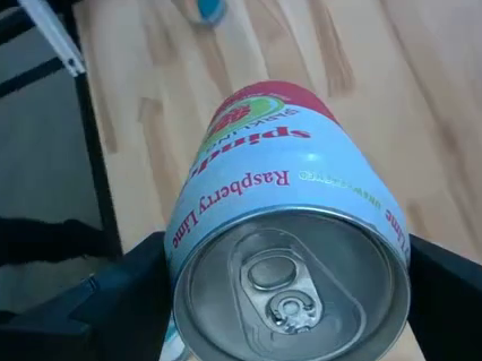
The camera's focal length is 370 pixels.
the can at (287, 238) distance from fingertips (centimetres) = 2
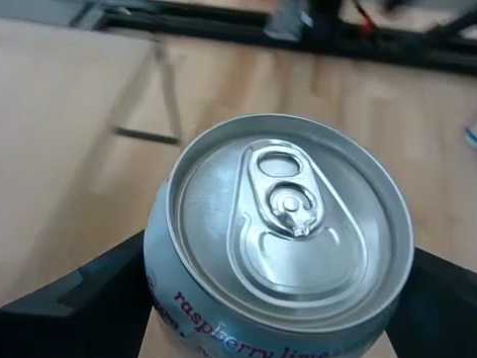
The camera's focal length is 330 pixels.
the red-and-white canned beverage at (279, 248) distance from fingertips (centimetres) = 4
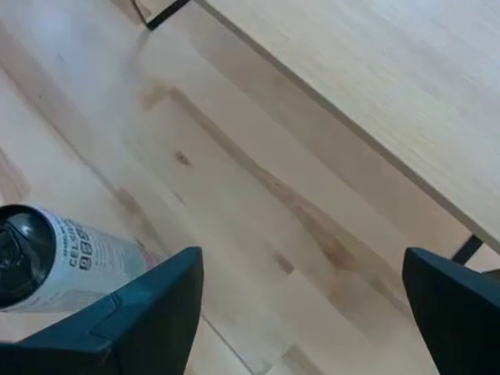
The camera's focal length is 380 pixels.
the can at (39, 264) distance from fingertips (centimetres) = 15
